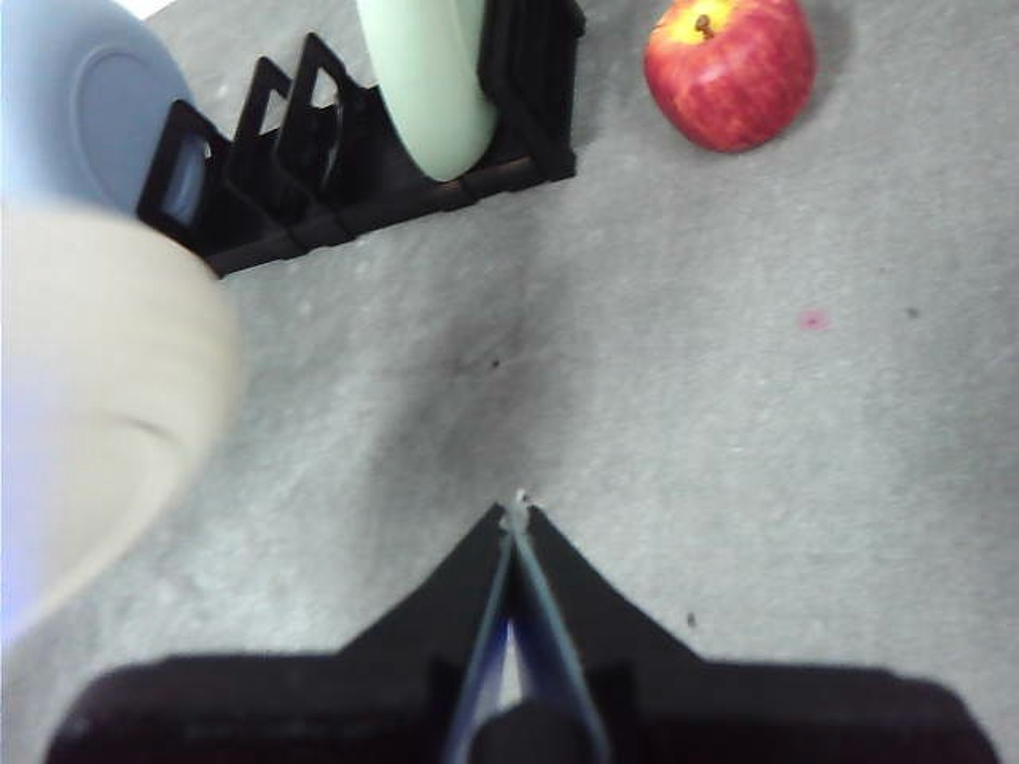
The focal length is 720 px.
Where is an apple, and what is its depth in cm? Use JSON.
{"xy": [731, 67], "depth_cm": 30.6}
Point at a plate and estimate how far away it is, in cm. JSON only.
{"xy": [80, 414], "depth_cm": 21.5}
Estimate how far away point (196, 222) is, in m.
0.545
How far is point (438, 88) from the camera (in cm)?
33.0
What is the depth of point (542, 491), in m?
0.342
